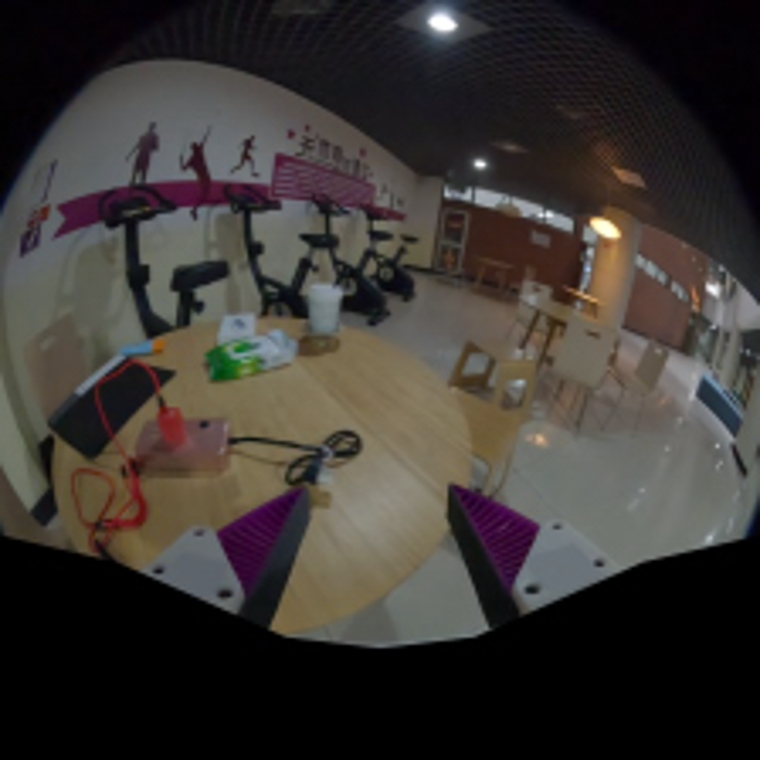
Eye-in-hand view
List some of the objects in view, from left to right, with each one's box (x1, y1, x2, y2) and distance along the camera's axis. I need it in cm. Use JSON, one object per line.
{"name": "pink power bank", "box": [136, 417, 231, 475], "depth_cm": 35.2}
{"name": "red plug", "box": [156, 407, 187, 448], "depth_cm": 33.2}
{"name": "green wet wipes pack", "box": [207, 339, 265, 380], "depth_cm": 57.5}
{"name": "black exercise bike", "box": [224, 183, 319, 319], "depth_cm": 212.1}
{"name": "black cable", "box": [227, 431, 363, 485], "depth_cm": 44.0}
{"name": "white cup", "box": [309, 285, 343, 336], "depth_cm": 70.4}
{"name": "black exercise bike", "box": [312, 193, 390, 326], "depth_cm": 328.9}
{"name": "black exercise bike", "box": [360, 207, 417, 302], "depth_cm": 444.1}
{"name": "beige chair", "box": [448, 343, 536, 495], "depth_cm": 129.2}
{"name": "beige chair", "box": [506, 282, 553, 336], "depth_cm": 297.2}
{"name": "beige chair", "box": [546, 316, 618, 431], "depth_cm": 156.2}

